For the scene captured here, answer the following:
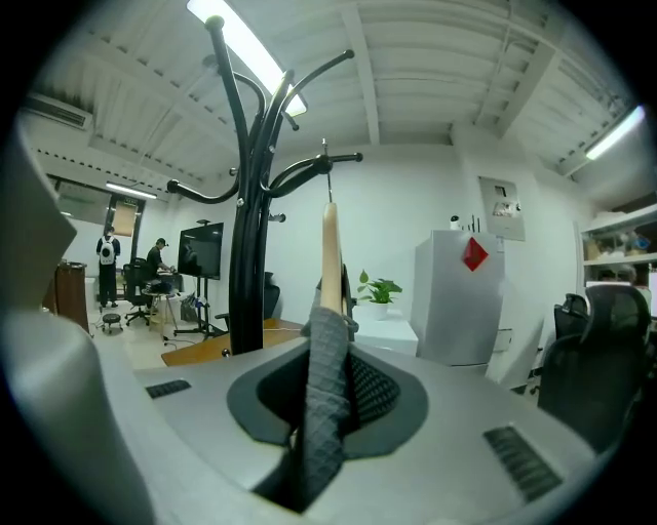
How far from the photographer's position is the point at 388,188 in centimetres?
141.3

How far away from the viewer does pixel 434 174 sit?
50.04 inches

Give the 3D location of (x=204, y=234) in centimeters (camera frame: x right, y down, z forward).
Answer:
(-172.0, -37.5, 176.6)

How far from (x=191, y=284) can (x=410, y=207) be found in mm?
3658

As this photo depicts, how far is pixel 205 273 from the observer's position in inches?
67.40

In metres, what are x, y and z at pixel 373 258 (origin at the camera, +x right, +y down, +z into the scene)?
(0.400, -0.026, 1.426)

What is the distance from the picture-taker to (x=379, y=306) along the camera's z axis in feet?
2.222

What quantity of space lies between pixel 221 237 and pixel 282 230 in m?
0.789

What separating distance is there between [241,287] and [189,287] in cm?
342.3

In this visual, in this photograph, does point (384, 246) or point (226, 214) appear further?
point (226, 214)

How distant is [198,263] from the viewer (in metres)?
1.772

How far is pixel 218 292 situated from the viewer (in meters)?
2.047

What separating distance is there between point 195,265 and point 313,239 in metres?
1.769

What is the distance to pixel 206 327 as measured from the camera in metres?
1.926

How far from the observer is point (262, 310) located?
21.5cm

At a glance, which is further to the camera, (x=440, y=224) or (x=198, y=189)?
(x=198, y=189)

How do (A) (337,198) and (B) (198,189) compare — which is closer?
(A) (337,198)
